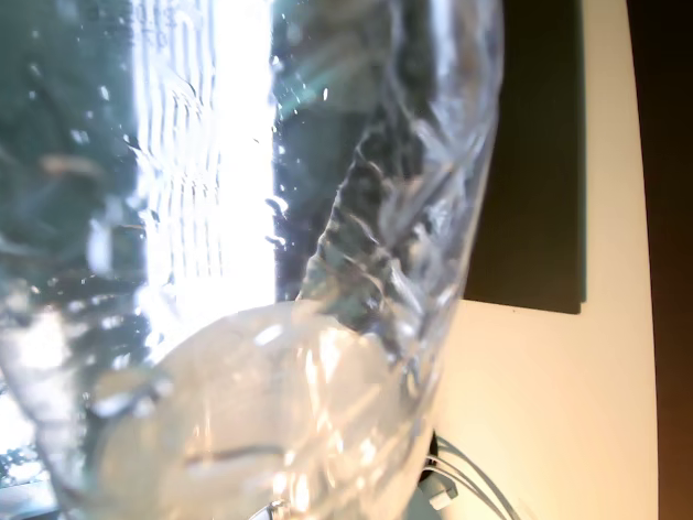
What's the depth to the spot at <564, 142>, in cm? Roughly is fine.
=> About 20 cm.
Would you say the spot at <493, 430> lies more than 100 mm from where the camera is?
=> Yes.
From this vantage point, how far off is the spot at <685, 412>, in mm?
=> About 151 mm.
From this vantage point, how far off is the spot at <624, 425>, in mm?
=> About 169 mm.
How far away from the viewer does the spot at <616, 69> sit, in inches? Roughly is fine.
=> About 7 in.
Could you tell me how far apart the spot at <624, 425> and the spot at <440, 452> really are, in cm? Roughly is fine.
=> About 13 cm.
